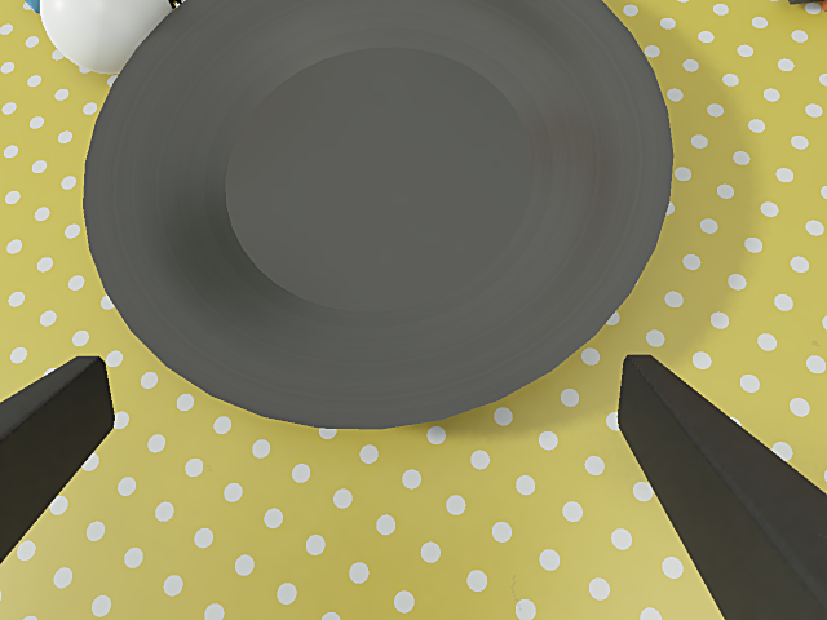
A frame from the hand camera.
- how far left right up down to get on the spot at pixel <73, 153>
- Needs 11.1 cm left and 2.8 cm up to point at the spot at pixel <73, 153>.
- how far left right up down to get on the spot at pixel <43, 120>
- Needs 12.5 cm left and 3.9 cm up to point at the spot at pixel <43, 120>.
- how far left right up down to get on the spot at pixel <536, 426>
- Needs 4.3 cm right and 3.8 cm down to point at the spot at pixel <536, 426>.
